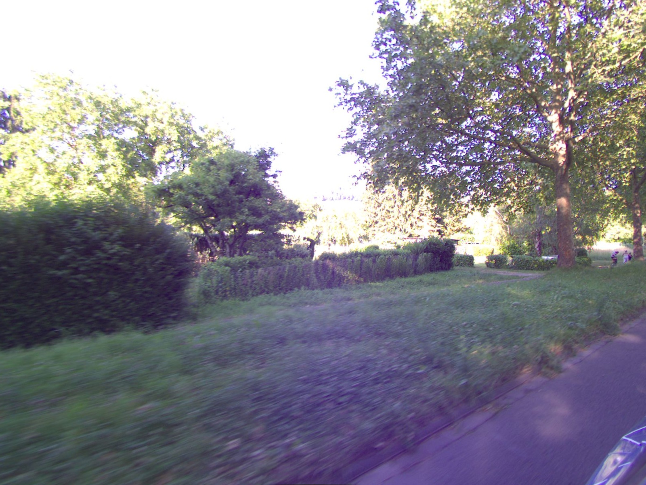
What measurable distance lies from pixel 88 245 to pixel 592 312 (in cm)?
988

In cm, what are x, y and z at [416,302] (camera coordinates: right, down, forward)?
(181, 113, 788)

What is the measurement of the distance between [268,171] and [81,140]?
19624mm

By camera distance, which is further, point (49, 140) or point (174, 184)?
point (49, 140)

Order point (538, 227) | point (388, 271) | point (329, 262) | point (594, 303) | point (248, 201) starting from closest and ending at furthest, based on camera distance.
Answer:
point (594, 303) < point (248, 201) < point (329, 262) < point (388, 271) < point (538, 227)

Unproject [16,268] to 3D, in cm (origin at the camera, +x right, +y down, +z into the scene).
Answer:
(-598, 49, 769)

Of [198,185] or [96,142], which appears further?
[96,142]

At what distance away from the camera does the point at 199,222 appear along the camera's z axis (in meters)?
21.1

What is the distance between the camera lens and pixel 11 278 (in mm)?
7790

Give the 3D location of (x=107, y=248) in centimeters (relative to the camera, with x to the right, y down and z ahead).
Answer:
(-475, 12, 873)

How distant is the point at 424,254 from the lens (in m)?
27.8

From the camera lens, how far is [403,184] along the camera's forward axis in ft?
71.7

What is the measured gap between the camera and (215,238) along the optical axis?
24469 mm

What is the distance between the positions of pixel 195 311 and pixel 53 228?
4373 mm

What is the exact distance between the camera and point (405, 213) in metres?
72.4

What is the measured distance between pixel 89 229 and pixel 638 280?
48.6ft

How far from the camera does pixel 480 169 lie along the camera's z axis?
23.6 m

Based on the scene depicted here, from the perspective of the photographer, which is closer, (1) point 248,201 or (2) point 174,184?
(1) point 248,201

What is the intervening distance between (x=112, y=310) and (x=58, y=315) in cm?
104

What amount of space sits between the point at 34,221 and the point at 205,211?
33.4ft

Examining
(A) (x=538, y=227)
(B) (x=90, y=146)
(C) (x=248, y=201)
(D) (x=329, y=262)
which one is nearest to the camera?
(C) (x=248, y=201)

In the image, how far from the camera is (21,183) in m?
34.6

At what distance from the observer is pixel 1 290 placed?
7.57m
